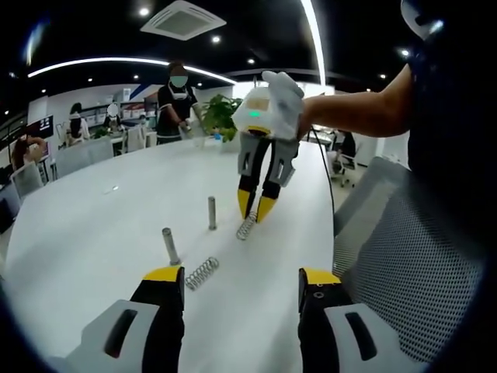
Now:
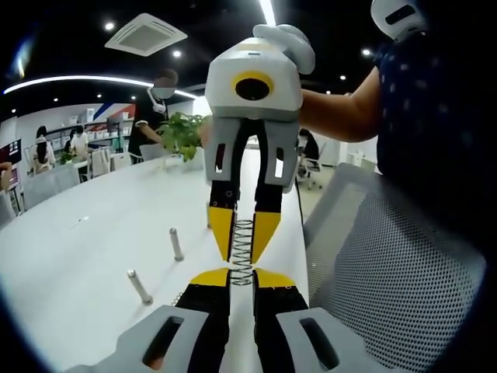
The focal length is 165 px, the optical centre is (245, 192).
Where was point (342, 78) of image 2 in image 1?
[383, 76]
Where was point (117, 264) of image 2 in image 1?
[149, 228]
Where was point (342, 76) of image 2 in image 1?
[382, 75]
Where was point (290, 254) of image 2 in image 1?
[318, 238]
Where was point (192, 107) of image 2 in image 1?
[231, 92]
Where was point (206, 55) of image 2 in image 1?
[246, 43]
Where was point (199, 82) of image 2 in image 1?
[239, 69]
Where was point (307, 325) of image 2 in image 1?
on the gripper
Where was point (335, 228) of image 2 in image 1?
[363, 219]
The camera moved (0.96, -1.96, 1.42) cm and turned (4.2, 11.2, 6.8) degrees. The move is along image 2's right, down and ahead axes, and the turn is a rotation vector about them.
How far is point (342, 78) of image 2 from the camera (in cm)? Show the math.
Match in image 1: (383, 76)
Lens distortion: too large to triangulate
Estimated depth ≈ 309.3 cm
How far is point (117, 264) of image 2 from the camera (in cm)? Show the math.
Match in image 1: (149, 228)
Lens distortion: too large to triangulate
Estimated depth ≈ 20.0 cm
